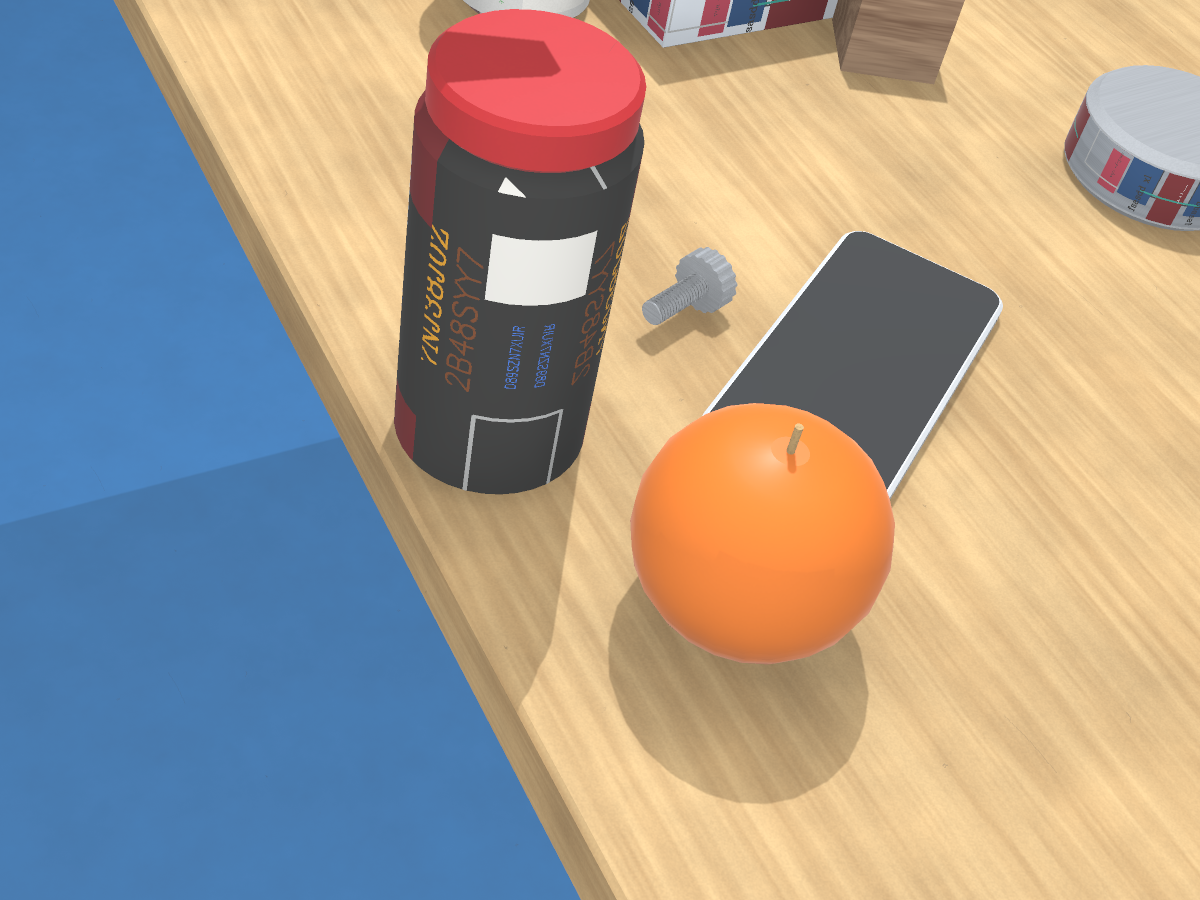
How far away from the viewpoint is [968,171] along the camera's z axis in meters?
0.655

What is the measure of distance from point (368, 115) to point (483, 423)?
0.724 feet

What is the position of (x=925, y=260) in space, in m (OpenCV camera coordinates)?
(0.132, -0.077, 0.592)

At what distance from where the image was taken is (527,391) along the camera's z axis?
0.442 m

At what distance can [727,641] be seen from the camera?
41.8cm

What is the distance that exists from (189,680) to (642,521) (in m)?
1.071

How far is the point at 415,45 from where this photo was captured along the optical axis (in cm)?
65.7

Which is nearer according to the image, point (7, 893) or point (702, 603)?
point (702, 603)

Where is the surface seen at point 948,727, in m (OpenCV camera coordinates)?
(0.107, 0.085, 0.447)

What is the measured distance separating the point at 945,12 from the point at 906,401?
0.776 ft

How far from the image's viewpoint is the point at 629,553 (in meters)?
0.475

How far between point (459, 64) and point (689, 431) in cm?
12.4

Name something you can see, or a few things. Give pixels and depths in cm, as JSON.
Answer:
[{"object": "phone", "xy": [871, 348], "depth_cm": 55.0}]

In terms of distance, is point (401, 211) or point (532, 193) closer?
point (532, 193)

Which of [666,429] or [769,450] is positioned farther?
[666,429]

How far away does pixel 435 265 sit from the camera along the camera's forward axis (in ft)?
1.367

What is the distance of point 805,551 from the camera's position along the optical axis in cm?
40.3

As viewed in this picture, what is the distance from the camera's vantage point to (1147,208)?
63.8cm
